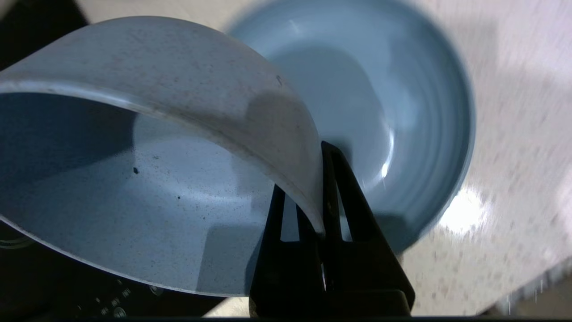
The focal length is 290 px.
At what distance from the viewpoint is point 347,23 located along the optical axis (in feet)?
0.708

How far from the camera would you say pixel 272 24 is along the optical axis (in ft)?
0.771

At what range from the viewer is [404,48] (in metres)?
0.202

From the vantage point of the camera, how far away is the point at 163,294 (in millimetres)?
240

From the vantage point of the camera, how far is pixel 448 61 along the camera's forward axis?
18.4 cm

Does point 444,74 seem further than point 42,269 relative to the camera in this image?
No

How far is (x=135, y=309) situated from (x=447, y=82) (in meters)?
0.295

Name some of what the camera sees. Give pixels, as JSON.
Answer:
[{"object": "bowl", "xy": [147, 179]}, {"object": "plate", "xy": [401, 111]}]

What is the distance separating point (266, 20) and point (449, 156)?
0.169 m

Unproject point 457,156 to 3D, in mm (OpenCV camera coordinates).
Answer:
(105, -4, 177)

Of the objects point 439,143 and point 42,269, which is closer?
point 439,143

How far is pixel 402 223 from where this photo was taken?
7.49 inches

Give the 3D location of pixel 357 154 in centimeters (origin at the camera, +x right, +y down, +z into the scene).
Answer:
(5.2, -0.7, 21.1)

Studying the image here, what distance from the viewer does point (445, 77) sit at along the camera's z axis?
0.613ft

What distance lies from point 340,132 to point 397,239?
0.084 meters

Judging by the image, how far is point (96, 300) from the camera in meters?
0.262

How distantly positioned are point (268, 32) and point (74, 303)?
0.300 meters
